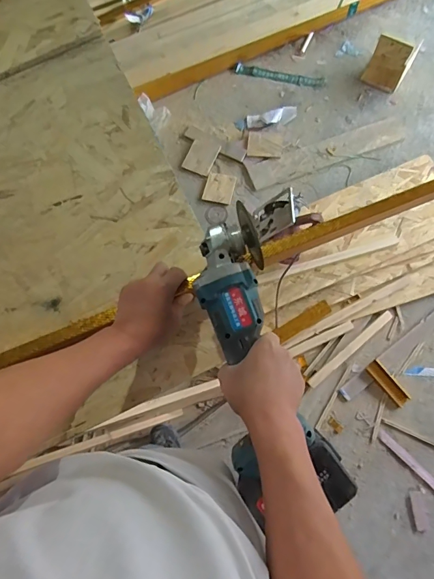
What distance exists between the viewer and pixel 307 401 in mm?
1289

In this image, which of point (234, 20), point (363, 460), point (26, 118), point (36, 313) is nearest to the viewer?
point (36, 313)

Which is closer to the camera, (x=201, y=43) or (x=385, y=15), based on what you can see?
(x=201, y=43)

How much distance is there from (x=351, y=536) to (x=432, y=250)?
37.93 inches

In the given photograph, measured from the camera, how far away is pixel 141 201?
619 millimetres

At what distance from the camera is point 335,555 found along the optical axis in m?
0.302

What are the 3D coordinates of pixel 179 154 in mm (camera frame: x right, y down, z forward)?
(-148, -530, 1538)

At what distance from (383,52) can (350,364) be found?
48.82 inches

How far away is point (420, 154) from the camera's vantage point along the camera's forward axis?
1.516 metres

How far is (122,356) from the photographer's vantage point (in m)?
0.428

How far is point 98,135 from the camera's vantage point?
0.665 meters

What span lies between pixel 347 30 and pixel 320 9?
20.3 cm

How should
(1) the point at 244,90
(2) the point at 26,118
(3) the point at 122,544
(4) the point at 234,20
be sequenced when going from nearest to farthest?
(3) the point at 122,544 < (2) the point at 26,118 < (4) the point at 234,20 < (1) the point at 244,90

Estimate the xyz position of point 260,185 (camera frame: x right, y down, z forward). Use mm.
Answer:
(167, -401, 1508)

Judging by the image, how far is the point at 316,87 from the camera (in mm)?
1632

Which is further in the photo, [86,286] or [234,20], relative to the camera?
[234,20]

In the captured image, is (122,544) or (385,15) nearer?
(122,544)

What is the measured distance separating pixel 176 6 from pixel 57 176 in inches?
55.82

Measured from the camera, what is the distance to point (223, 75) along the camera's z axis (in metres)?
1.682

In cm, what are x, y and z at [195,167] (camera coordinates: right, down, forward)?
(-8.3, -47.9, 153.8)

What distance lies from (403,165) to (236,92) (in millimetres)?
750

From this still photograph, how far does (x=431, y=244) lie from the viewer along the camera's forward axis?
1.367 metres
